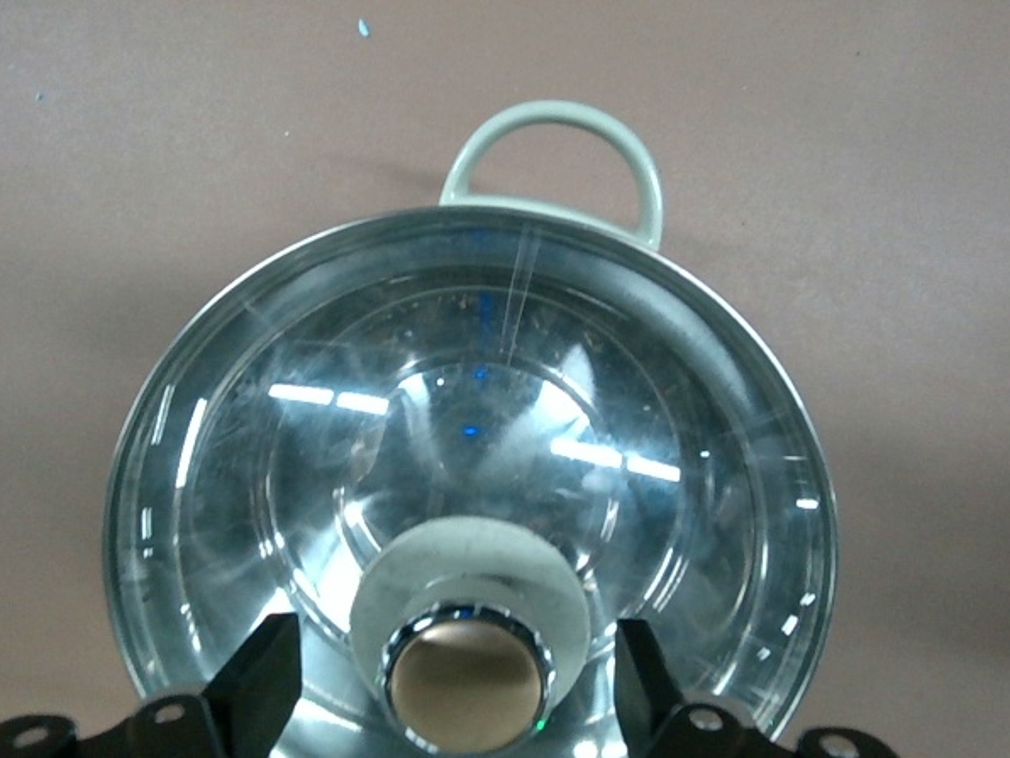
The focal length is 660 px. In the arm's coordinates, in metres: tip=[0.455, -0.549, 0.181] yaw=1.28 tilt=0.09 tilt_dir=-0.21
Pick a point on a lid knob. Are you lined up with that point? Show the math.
Lid knob: pixel (460, 679)
Where the gripper would land: (457, 662)
Gap right in the image ≈ 0.002 m
Gap up in the image ≈ 0.004 m
Image right, in the arm's axes = (cos(yaw), sin(yaw)) = (cos(1.28), sin(1.28)) = (0.287, 0.958)
Image up, in the arm's axes = (-sin(yaw), cos(yaw)) = (-0.958, 0.287)
Move = gap right × image right + gap up × image up = 0.002 × (0.287, 0.958) + 0.004 × (-0.958, 0.287) = (-0.003, 0.003) m
New position = tip + move = (0.455, -0.549) + (-0.003, 0.003) = (0.452, -0.546) m
Length of the move = √((-0.003)² + 0.003²) = 0.004 m
Lined up (within 0.02 m)? 0.004 < 0.02, so yes
